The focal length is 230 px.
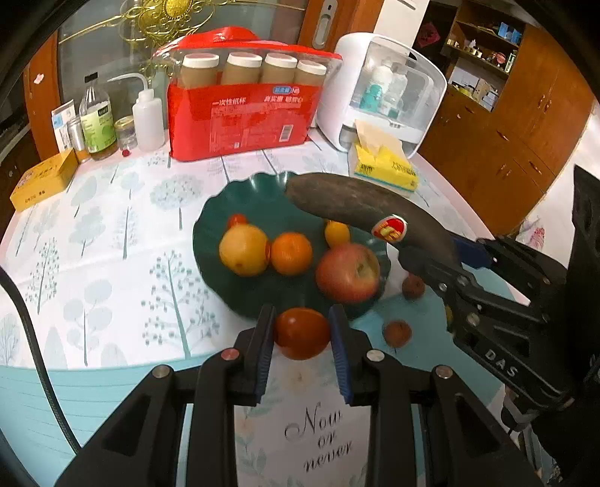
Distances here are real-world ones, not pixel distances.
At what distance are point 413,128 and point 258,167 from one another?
1.193ft

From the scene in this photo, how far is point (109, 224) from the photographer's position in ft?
0.810

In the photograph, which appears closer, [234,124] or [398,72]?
[234,124]

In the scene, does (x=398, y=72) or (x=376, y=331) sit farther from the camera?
(x=398, y=72)

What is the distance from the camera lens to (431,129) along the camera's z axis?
156.5 cm

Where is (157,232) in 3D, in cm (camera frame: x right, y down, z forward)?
(-18.4, -2.8, 25.9)

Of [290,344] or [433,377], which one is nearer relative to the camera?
[433,377]

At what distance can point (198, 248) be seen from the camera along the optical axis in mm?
232

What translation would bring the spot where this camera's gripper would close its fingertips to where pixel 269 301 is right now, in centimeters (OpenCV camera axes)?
(-2.9, 1.4, 10.1)

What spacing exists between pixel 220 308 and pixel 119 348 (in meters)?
0.123

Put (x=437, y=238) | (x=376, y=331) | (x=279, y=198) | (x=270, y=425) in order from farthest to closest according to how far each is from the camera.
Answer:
1. (x=279, y=198)
2. (x=376, y=331)
3. (x=270, y=425)
4. (x=437, y=238)

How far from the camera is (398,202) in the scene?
131mm

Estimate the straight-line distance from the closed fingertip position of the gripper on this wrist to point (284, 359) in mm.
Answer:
103

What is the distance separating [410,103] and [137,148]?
0.617 m

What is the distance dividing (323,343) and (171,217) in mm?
269

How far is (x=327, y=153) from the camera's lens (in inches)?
18.15

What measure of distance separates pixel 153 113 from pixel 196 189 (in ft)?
0.662

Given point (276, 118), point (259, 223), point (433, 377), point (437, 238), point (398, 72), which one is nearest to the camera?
point (433, 377)

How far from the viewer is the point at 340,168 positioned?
1.422 ft

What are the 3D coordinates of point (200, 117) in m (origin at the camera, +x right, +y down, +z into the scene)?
(-0.151, -0.211, 0.286)

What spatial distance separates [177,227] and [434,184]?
591mm

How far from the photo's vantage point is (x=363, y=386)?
0.219 ft

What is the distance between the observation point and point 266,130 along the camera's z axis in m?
0.377

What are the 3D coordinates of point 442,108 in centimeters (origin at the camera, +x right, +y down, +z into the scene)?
(122.3, -124.2, 138.2)

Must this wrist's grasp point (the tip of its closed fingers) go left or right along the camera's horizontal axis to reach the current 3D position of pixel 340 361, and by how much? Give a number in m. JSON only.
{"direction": "right", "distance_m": 0.017}

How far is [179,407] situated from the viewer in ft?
0.200

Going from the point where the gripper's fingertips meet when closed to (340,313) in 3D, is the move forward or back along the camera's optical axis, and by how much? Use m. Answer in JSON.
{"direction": "back", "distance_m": 0.022}
